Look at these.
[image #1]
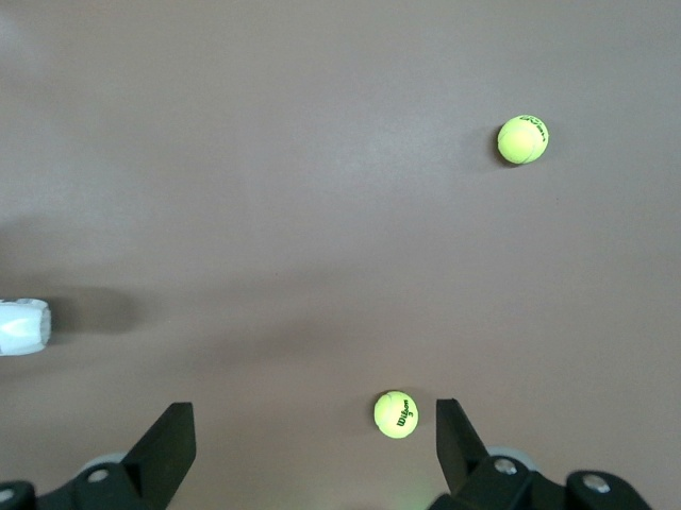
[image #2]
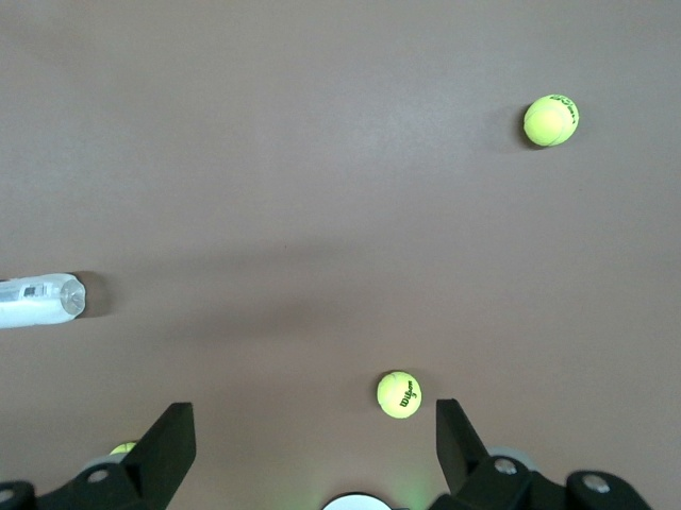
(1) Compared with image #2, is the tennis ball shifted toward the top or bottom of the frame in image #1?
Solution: top
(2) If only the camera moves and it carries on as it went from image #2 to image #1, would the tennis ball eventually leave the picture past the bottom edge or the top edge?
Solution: the top edge
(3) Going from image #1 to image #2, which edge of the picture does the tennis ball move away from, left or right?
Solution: right
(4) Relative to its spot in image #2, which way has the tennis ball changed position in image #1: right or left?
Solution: right
